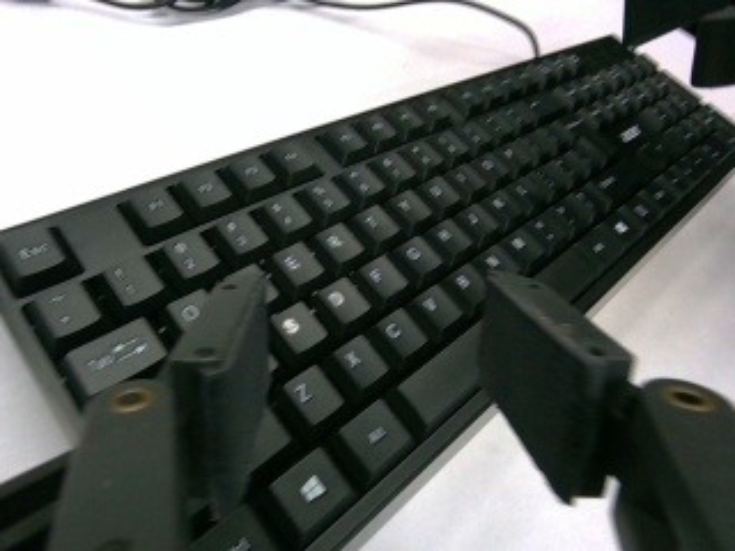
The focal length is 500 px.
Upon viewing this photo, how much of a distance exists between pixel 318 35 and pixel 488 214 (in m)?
0.16

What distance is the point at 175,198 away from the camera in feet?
0.55

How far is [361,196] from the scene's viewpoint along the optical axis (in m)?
0.19

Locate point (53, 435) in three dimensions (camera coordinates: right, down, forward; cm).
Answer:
(-8.6, 4.4, 13.0)

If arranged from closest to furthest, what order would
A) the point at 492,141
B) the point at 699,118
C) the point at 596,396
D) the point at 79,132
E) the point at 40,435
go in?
the point at 596,396 < the point at 40,435 < the point at 79,132 < the point at 492,141 < the point at 699,118

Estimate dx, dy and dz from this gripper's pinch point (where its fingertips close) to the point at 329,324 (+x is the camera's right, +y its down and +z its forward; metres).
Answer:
(-0.014, 0.008, 0.044)

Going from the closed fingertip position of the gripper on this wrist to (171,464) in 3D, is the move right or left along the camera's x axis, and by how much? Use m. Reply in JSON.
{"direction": "left", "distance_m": 0.025}

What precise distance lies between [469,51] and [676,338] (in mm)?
220

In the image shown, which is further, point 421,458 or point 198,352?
point 421,458

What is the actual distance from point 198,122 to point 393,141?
88mm

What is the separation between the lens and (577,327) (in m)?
0.08

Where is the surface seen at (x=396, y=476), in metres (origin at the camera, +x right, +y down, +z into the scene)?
(0.008, 0.056, 0.140)

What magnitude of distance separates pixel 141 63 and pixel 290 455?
0.654ft

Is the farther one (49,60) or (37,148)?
(49,60)

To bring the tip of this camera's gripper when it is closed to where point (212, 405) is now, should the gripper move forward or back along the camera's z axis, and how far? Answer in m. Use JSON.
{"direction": "back", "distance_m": 0.044}

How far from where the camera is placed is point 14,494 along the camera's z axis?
0.06 meters

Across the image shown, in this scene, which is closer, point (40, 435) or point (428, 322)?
point (40, 435)

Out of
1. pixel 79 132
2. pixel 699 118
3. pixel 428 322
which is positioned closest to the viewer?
pixel 428 322

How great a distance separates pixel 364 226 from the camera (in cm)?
18.3

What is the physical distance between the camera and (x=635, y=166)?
0.28 metres

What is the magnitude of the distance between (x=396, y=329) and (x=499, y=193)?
0.09m

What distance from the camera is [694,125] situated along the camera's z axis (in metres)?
0.34

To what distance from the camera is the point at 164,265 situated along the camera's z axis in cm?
15.0

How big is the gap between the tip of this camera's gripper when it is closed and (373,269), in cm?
6.0

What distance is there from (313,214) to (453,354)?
7.0cm

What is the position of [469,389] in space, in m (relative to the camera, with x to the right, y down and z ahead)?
(0.032, 0.037, 0.162)

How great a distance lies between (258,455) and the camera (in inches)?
4.99
